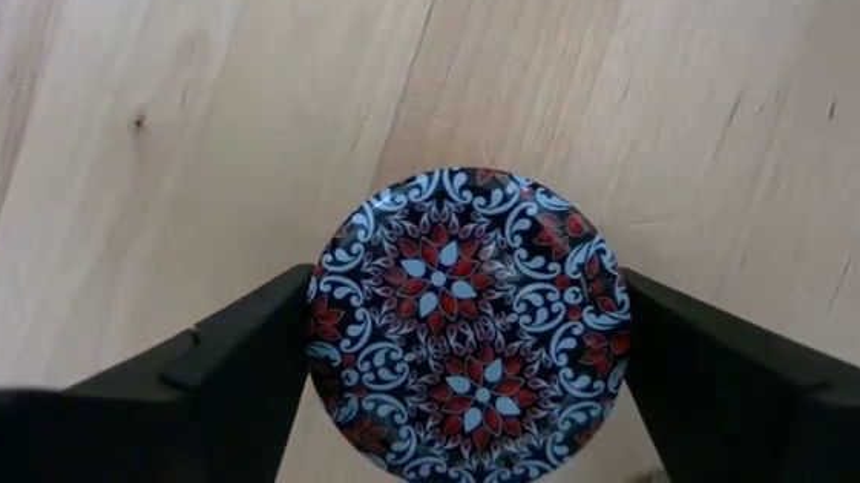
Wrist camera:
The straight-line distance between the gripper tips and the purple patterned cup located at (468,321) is 1.8 centimetres.
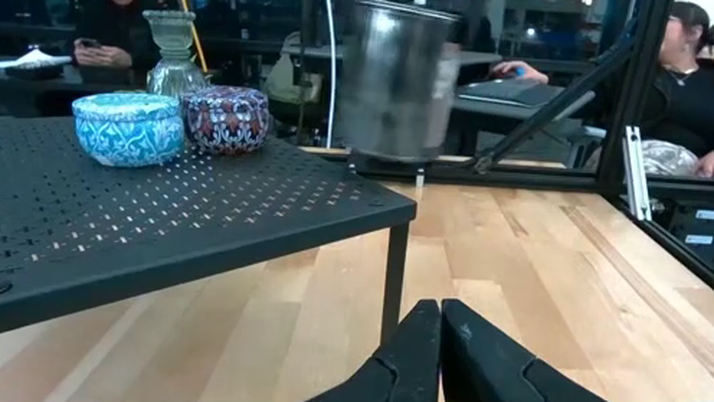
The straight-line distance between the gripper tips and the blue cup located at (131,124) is 25.5 centimetres.
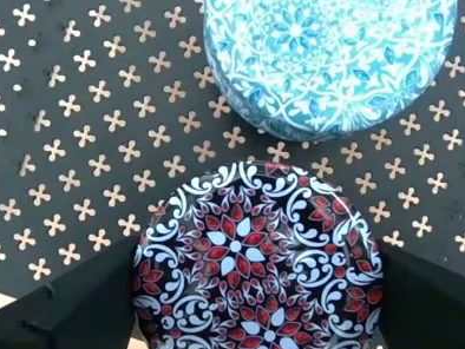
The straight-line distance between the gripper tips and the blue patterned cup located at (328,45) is 5.9 centimetres.
